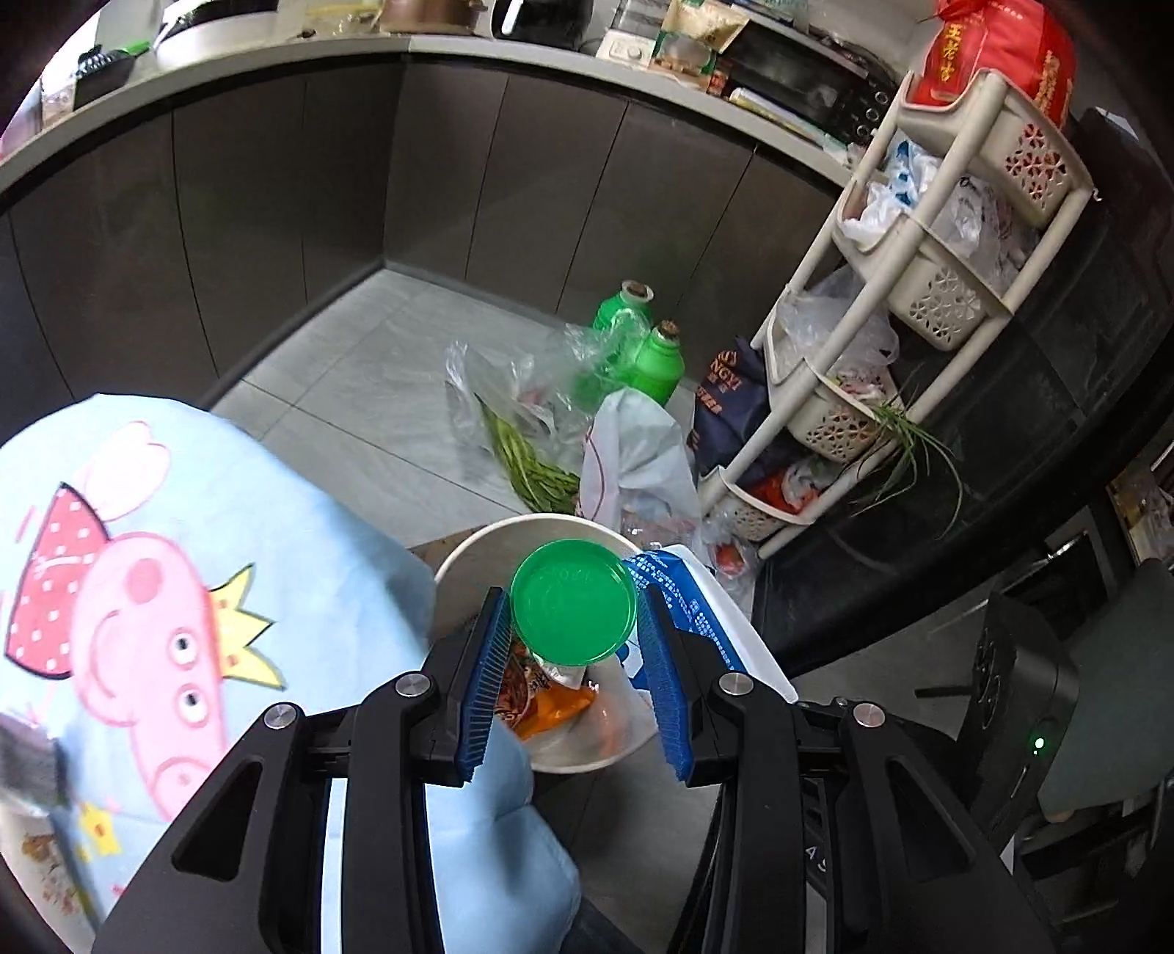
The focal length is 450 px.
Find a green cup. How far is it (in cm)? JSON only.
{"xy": [572, 602], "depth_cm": 12.7}
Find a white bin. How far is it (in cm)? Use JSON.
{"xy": [471, 558], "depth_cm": 34.0}
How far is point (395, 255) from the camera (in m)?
1.224
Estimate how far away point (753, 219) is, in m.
0.858
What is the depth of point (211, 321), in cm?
69.3
